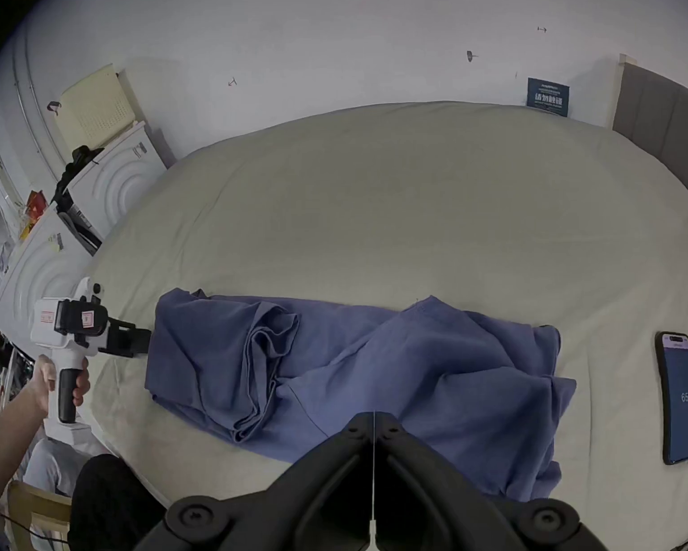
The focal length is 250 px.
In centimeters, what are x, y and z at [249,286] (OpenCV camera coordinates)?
(-11.8, 1.2, 30.8)

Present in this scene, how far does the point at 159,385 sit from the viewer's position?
22.0 cm

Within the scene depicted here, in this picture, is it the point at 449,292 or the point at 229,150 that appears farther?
the point at 229,150

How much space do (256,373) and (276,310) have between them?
0.06 m

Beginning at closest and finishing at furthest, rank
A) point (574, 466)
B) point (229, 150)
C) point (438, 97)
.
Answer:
point (574, 466) < point (438, 97) < point (229, 150)

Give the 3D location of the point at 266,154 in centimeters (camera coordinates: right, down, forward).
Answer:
(-22.8, -34.7, 66.6)

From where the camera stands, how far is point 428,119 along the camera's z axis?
589mm

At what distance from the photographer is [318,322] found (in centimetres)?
22.9

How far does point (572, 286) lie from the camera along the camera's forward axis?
19.4cm

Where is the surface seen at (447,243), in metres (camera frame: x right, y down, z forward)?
(0.117, -0.039, 0.273)

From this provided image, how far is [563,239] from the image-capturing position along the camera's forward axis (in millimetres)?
233

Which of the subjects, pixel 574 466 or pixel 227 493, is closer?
pixel 574 466

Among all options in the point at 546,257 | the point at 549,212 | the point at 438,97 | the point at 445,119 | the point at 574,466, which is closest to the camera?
the point at 574,466

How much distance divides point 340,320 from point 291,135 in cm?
74.5

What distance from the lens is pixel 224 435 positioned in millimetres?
192

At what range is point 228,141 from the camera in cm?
104.8

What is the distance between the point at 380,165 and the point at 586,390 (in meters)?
0.45

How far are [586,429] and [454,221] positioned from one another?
27.0 cm

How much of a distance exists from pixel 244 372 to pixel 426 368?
0.517ft

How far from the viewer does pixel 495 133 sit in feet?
1.52

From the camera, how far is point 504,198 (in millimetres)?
304

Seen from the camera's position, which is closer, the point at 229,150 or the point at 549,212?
the point at 549,212

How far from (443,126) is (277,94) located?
77.7 centimetres
